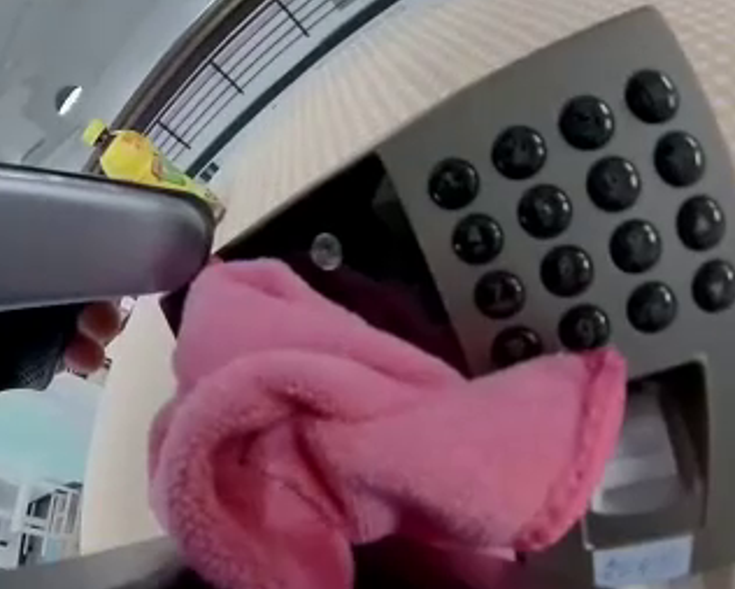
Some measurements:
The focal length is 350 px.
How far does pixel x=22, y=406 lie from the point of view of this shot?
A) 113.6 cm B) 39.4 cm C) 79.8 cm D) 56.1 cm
A
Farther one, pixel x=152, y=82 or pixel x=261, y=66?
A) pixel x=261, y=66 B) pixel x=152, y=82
A
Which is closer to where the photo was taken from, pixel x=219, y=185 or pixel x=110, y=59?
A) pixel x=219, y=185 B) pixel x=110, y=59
A
